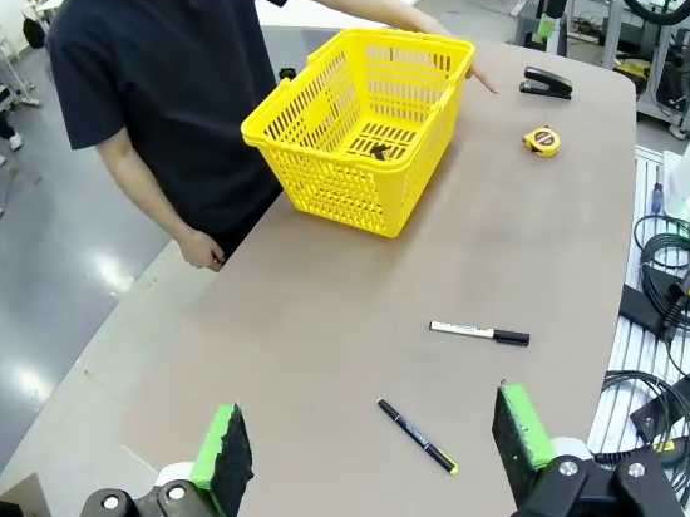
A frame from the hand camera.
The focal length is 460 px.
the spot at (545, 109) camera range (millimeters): 860
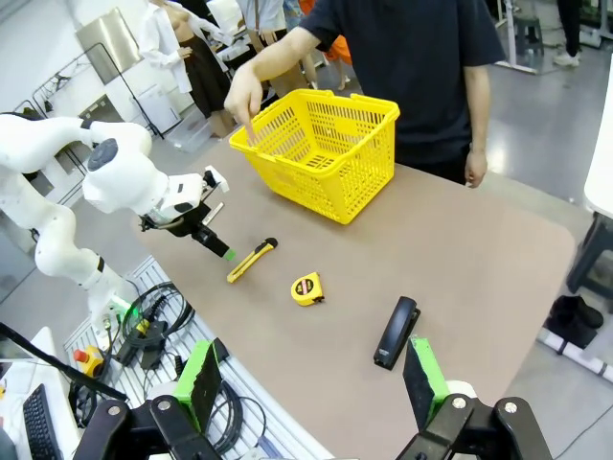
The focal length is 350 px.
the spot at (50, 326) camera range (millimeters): 2329
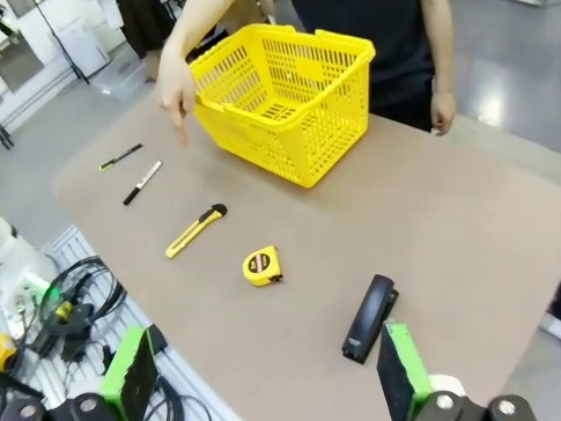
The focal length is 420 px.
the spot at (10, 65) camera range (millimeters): 3437
